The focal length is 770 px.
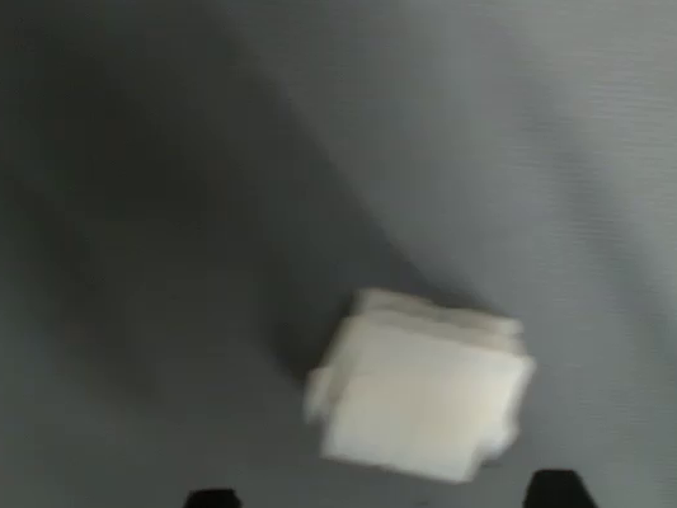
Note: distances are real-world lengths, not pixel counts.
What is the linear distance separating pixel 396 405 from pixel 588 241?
0.04 meters

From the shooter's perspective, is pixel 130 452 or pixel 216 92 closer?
pixel 216 92

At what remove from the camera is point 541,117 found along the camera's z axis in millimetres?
105

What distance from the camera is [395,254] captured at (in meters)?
0.12

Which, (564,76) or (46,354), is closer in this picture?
(564,76)

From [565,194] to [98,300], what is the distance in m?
0.07

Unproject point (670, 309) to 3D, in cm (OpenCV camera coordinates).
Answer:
(5.1, 0.9, 12.0)

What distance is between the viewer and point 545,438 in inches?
5.19

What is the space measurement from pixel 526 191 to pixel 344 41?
0.03 m

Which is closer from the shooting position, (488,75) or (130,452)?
(488,75)

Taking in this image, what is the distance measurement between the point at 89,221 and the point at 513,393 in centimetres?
6.7

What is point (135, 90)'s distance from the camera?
104 millimetres

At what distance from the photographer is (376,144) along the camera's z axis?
107 millimetres

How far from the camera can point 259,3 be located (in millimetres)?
98

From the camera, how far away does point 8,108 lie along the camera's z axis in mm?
105

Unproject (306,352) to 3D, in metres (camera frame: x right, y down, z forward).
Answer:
(-0.005, 0.016, 0.124)

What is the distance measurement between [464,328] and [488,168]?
24mm

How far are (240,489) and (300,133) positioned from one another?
6.7cm

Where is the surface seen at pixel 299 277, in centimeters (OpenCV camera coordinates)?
(-0.6, 0.4, 11.7)

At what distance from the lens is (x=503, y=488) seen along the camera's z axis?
0.14 m

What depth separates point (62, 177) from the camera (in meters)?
0.11
